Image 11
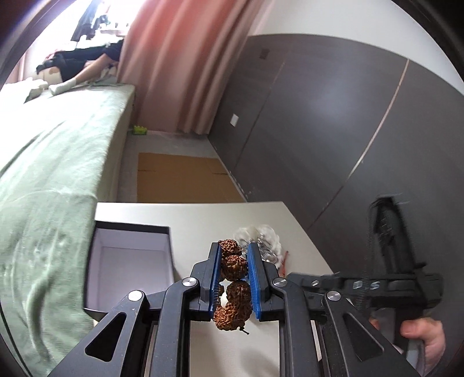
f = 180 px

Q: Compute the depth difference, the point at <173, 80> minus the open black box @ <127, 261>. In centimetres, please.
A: Depth difference is 96.2 centimetres.
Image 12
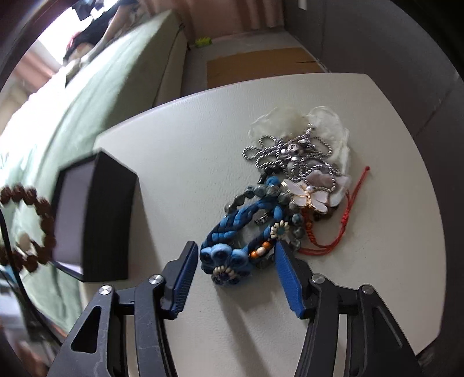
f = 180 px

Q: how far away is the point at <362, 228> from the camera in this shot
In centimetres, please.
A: 12.0 centimetres or so.
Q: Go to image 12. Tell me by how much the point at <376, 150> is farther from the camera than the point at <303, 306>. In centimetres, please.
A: Around 7.0 centimetres deeper.
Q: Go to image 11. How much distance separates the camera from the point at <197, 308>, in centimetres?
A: That's 6.5 centimetres.
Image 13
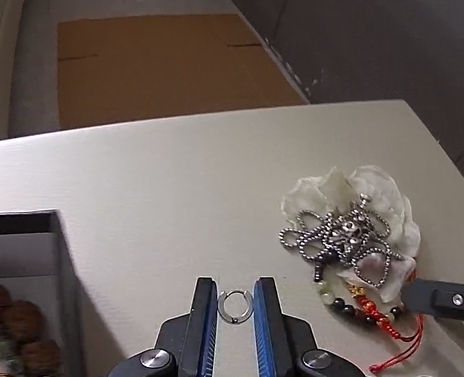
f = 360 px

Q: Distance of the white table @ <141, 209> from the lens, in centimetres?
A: Roughly 20.5 centimetres.
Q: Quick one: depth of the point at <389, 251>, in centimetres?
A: Roughly 21.5 centimetres from the viewpoint.
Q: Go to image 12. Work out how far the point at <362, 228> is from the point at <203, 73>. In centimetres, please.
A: My estimate is 115.0 centimetres.
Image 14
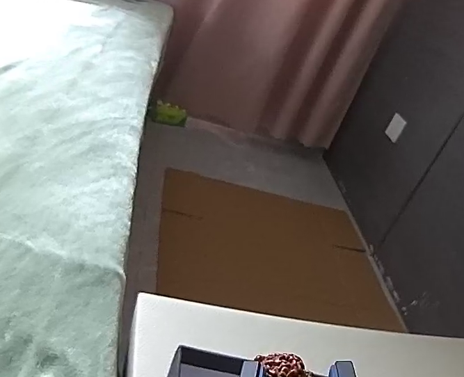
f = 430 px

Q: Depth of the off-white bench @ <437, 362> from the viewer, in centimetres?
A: 36.0 centimetres or so.
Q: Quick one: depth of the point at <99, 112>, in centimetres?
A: Roughly 58.4 centimetres.
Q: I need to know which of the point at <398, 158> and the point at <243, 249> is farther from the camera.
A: The point at <398, 158> lies farther out.
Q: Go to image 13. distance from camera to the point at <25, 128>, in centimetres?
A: Close to 76.6 centimetres.
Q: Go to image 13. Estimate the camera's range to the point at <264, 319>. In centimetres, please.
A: 9.6 centimetres from the camera.
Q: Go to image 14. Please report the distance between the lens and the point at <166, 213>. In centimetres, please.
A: Depth: 119.5 centimetres.
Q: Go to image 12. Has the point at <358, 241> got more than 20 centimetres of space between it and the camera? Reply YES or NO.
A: NO.
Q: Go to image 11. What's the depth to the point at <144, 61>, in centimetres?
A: About 97.6 centimetres from the camera.
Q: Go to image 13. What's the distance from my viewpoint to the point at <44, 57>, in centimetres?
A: Depth: 93.8 centimetres.
